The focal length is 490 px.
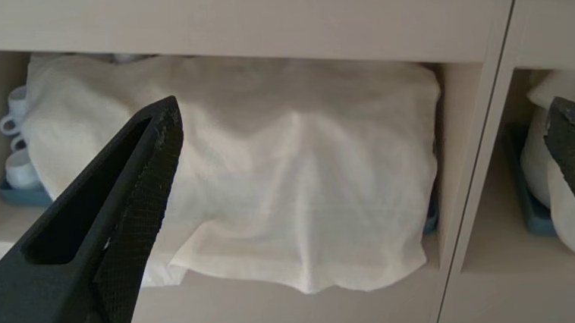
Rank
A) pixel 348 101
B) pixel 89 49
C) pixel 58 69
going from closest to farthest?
pixel 89 49, pixel 348 101, pixel 58 69

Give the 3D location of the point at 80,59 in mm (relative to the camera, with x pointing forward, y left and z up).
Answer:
(907, 371, 186)

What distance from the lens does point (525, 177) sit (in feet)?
2.823

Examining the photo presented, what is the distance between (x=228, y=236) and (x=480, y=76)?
1.600 ft

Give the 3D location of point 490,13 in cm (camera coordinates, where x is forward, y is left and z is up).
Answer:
(47.4, -20.4, 14.9)

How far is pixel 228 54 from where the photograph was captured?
0.558 metres

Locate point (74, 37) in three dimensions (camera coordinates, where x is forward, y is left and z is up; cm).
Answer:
(57.3, 24.1, 14.3)

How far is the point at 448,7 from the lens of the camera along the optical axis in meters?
0.476

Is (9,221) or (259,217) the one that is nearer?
(259,217)

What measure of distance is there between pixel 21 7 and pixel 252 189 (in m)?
0.406

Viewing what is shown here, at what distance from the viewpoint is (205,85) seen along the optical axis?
826mm

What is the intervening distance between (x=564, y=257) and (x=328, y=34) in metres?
0.562

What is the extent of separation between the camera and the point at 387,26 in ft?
1.648

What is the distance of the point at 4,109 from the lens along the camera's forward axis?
0.946m

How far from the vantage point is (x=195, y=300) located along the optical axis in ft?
3.060

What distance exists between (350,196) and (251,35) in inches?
13.68

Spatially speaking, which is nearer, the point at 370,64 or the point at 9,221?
the point at 370,64

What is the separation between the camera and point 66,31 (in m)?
0.567

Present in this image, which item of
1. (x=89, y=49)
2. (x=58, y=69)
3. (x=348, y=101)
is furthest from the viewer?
(x=58, y=69)

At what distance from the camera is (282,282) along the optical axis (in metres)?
0.821

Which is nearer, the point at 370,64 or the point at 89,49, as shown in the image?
the point at 89,49

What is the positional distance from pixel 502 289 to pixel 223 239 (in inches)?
18.21

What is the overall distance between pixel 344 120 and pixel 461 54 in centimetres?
26.6
